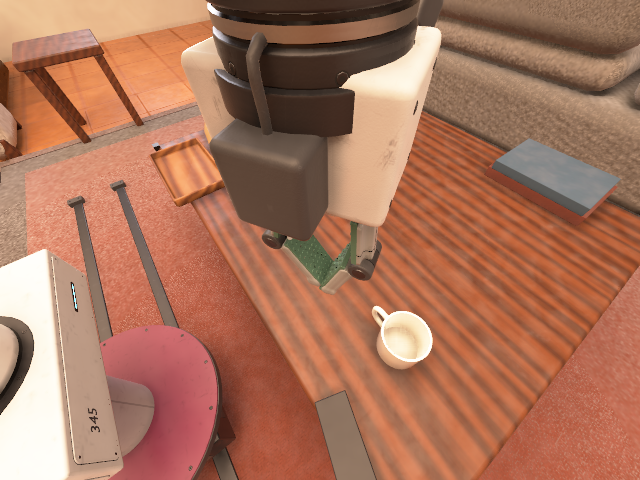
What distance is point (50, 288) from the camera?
0.42 metres

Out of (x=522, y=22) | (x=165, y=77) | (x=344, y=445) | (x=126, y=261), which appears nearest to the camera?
(x=344, y=445)

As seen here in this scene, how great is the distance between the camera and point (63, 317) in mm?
405

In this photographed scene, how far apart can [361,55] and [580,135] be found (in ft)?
6.09

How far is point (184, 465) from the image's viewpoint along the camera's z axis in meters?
0.58

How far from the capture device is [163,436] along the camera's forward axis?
613mm

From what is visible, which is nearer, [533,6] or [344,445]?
[344,445]

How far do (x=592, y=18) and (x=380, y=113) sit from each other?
1773 mm

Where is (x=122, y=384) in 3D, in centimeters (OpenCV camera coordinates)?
(-44.6, 32.6, 58.1)

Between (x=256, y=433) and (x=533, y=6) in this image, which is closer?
(x=256, y=433)

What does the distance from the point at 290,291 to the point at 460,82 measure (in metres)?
1.79

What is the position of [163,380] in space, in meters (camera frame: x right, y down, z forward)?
(-0.417, 0.374, 0.685)

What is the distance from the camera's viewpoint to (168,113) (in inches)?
79.90

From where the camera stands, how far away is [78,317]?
1.438ft

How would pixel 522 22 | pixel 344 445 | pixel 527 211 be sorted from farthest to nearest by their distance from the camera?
pixel 522 22 > pixel 527 211 > pixel 344 445

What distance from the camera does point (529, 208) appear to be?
74.8cm

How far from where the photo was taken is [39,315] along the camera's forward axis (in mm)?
387

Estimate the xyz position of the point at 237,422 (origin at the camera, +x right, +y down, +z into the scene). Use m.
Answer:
(-0.260, 0.575, 0.811)

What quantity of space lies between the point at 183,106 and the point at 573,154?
8.632 ft

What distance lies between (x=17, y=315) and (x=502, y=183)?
1149mm

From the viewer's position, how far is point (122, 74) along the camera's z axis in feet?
8.56

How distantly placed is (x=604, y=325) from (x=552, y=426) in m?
0.47
